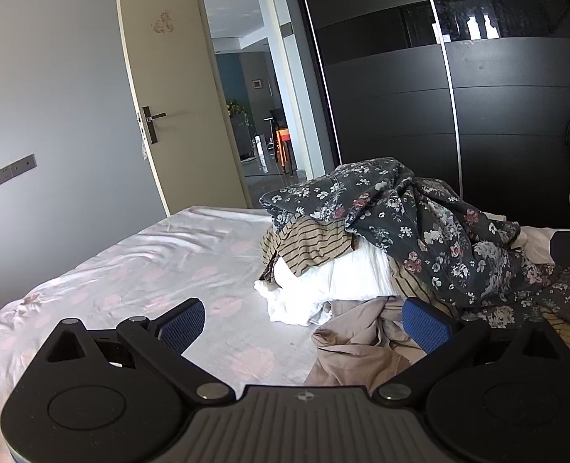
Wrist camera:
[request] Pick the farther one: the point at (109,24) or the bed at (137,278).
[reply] The point at (109,24) is the more distant one.
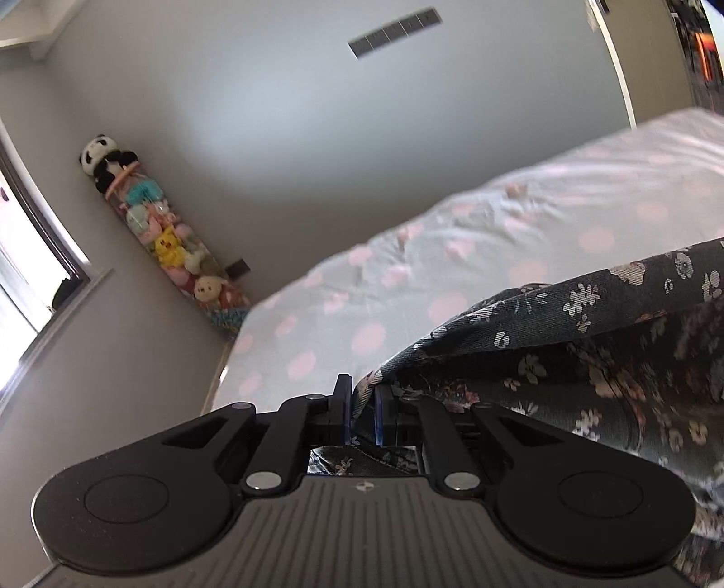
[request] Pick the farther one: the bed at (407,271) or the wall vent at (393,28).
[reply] The wall vent is the more distant one.
